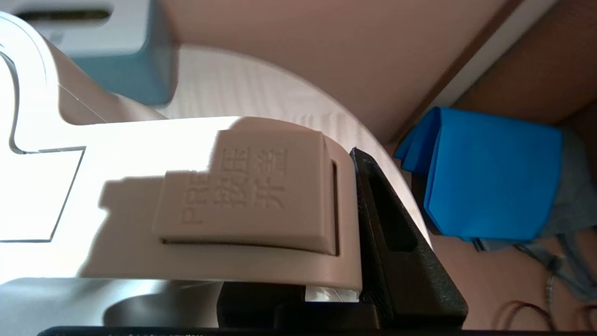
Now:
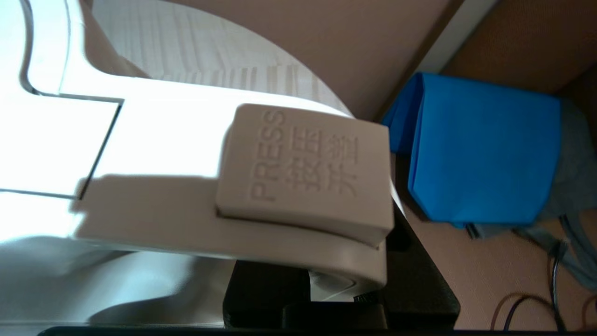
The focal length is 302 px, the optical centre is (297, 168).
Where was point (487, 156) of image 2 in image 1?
[494, 180]
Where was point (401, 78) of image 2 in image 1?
[419, 105]
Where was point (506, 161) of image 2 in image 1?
[510, 184]
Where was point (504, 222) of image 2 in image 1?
[507, 238]
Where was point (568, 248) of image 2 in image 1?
[563, 264]
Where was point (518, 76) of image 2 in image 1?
[525, 108]
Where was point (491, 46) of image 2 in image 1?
[501, 84]
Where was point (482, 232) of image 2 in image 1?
[487, 246]
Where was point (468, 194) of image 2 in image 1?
[476, 213]
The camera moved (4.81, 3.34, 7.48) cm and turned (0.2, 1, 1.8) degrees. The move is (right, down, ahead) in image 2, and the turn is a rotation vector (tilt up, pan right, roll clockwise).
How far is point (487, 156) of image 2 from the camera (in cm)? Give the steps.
In image 1: (494, 180)
Lens distortion: small
With the camera's turn undone = (494, 180) rotated by (-0.2, -1, -1.8) degrees = (487, 175)
Parallax in y = 175 - 156 = 19 px
Pixels from centre = 175 - 168 = 7 px
Depth = (focal length · move down - pixels from centre · move ahead) / parallax = (302 · 3.34 - 7 · 7.48) / 19 = (1008.68 - 52.36) / 19 = 956.32 / 19 = 50.3 cm
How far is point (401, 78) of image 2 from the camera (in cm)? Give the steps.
In image 1: (419, 105)
Lens distortion: small
With the camera's turn undone = (419, 105) rotated by (-0.2, -1, -1.8) degrees = (411, 103)
Parallax in y = 103 - 78 = 25 px
Pixels from centre = 103 - 168 = -65 px
Depth = (focal length · move down - pixels from centre · move ahead) / parallax = (302 · 3.34 - (-65) · 7.48) / 25 = (1008.68 - (-486.2)) / 25 = 1494.88 / 25 = 59.8 cm
